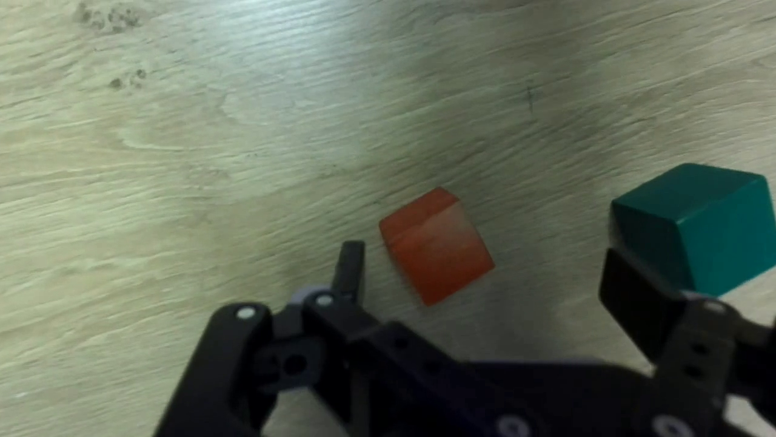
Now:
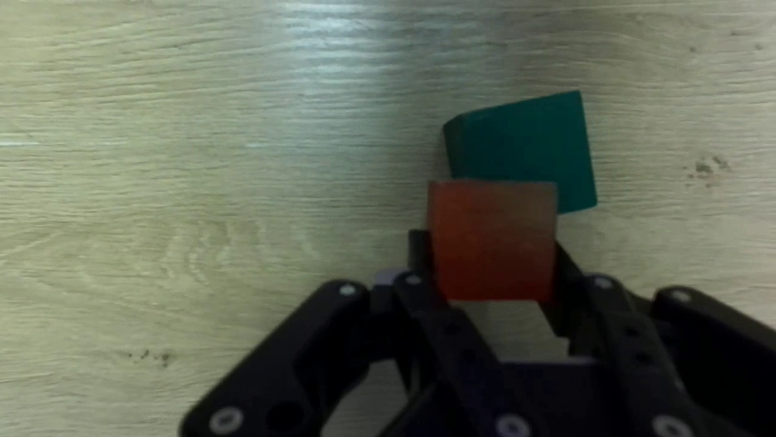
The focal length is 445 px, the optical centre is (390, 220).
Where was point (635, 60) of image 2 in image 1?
[756, 100]
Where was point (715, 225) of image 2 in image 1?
out of view
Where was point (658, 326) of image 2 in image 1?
on the gripper
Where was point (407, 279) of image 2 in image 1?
on the gripper
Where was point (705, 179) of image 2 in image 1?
out of view
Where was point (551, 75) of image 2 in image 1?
[690, 133]
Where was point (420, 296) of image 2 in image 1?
on the gripper
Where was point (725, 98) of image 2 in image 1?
out of view
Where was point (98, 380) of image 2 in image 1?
out of view
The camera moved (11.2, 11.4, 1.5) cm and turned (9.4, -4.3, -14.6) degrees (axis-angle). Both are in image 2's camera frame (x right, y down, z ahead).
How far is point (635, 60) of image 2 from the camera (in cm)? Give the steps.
Match in image 1: (756, 100)
Lens distortion: small
Corrected for the turn = (756, 100) rotated by (-9.4, 4.3, 14.6) degrees = (820, 274)
Disparity in y = 274 - 60 = 214 px
Pixels from centre = 274 - 220 = 54 px
Depth = (focal length * move down - pixels from centre * move ahead) / disparity = (445 * 11.4 - 54 * 1.5) / 214 = (5073 - 81) / 214 = 4992 / 214 = 23.3 cm
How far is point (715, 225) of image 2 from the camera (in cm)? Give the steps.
Match in image 1: out of view, so can't triangulate
Estimated depth ~ 24.4 cm
